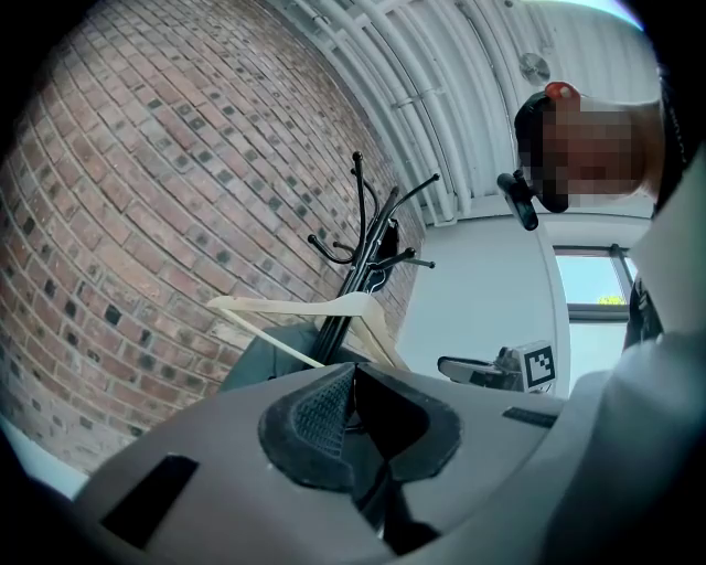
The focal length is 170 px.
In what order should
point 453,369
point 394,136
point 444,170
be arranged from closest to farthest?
point 453,369
point 394,136
point 444,170

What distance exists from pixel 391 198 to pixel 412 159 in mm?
870

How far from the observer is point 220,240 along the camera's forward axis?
37.6 centimetres

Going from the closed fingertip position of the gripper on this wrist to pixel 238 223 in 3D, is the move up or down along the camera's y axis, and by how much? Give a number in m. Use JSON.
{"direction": "up", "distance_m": 0.222}

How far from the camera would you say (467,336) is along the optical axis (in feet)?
3.163

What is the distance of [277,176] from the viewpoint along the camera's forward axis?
486 millimetres

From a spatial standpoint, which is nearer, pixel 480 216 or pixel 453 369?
pixel 453 369

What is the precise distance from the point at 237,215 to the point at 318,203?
31.6 cm

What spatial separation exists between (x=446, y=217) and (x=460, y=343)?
3.408ft

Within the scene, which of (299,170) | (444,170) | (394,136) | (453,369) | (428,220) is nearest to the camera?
(453,369)

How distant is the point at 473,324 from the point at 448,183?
4.320 ft

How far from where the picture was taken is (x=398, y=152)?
114.6 centimetres

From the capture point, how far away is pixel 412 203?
1.380 metres

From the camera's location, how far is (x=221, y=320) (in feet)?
1.251

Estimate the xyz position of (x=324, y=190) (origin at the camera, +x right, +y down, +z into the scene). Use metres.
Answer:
(-0.122, -0.385, 0.645)

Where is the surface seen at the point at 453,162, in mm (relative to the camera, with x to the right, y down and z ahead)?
(693, -824, 906)

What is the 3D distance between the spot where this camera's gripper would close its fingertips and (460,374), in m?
0.225

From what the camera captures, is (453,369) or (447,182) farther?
(447,182)

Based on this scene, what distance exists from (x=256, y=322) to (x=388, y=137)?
1.502 meters

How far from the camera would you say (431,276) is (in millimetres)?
1345

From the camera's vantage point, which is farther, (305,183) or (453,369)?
(305,183)

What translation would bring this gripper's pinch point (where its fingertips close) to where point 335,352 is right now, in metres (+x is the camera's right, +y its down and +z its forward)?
(-0.043, 0.086, 0.200)

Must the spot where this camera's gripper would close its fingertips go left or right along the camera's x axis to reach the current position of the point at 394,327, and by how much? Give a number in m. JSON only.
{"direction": "right", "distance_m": 0.276}

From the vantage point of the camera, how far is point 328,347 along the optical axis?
11.77 inches

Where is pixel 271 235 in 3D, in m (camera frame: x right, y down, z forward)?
(-0.262, -0.147, 0.492)

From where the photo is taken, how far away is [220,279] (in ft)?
1.249

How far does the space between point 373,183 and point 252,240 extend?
0.785 m
